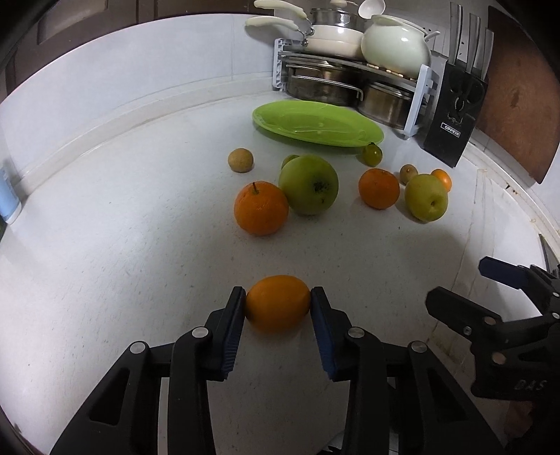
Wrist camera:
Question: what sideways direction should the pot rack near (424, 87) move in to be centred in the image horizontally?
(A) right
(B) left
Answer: (B)

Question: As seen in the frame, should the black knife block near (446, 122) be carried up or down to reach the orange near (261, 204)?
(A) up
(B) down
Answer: (B)

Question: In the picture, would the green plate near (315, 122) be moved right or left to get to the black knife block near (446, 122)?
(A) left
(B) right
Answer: (B)

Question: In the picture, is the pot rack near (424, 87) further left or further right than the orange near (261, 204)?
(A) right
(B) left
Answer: (A)

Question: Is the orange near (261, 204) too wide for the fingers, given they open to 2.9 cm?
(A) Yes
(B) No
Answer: (A)

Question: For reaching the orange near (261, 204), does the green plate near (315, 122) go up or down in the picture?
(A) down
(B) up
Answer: (A)

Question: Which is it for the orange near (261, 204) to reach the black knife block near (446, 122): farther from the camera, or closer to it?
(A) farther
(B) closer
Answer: (A)

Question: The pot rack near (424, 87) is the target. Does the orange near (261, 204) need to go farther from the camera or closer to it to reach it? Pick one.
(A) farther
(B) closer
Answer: (A)

